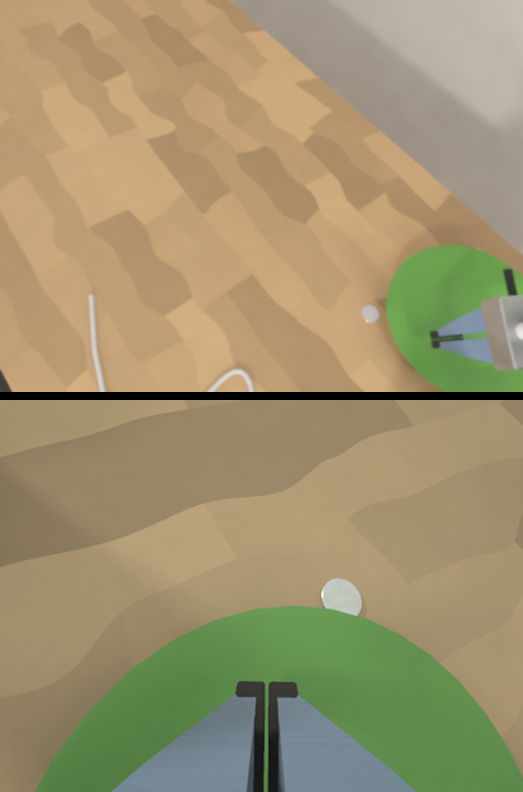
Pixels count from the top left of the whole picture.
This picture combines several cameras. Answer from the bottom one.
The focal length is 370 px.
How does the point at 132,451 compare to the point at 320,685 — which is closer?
the point at 320,685

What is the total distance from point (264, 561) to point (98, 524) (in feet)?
0.247

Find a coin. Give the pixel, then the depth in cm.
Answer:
(341, 597), 18.0 cm

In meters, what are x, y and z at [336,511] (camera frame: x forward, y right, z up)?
(0.201, 0.041, 0.046)

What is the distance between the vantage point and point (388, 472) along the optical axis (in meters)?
0.226

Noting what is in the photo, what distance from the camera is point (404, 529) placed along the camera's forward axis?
21.3cm

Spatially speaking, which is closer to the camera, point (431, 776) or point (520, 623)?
point (431, 776)

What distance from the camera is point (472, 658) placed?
195 mm

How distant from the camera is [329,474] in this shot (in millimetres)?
210

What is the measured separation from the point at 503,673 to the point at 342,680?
0.349ft

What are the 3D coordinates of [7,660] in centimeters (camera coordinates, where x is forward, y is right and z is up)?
(12.9, -8.9, -2.3)

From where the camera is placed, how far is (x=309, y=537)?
0.190 meters

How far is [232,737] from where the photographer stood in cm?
7.6

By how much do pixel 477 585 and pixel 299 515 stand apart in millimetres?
115

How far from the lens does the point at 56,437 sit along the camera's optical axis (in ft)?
0.540

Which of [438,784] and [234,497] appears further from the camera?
[234,497]

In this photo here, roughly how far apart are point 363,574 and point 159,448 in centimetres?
12.1

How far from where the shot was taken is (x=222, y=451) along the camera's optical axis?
0.191 metres
